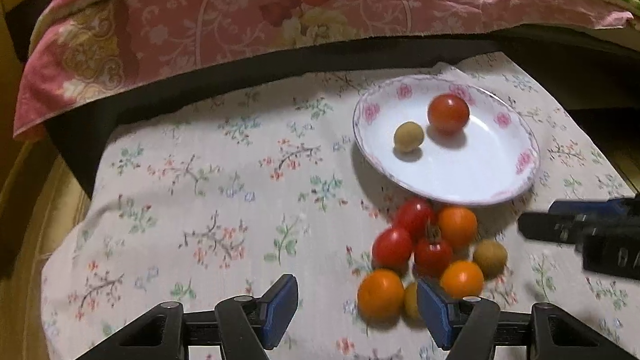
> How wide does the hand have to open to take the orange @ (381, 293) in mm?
about 31 mm
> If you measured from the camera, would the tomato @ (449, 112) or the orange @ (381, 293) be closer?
the orange
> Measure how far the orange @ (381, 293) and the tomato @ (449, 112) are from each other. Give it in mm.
about 195 mm
